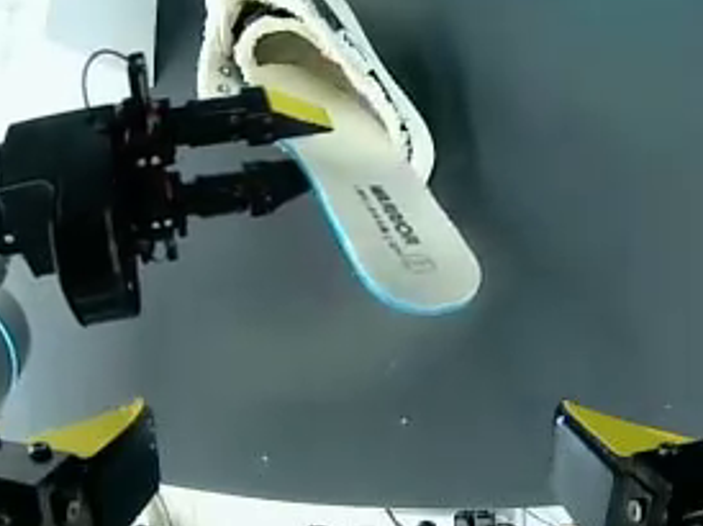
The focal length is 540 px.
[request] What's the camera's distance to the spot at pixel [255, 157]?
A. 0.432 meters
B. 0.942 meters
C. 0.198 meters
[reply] A
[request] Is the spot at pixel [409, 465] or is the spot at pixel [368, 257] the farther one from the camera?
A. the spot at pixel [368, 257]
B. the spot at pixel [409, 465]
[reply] B
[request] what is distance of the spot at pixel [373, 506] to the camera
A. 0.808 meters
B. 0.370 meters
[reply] B
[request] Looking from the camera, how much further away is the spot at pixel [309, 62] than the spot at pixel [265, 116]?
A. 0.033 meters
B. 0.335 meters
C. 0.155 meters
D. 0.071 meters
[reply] D
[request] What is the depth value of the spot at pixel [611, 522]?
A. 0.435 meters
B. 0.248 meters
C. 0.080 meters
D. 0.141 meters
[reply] C
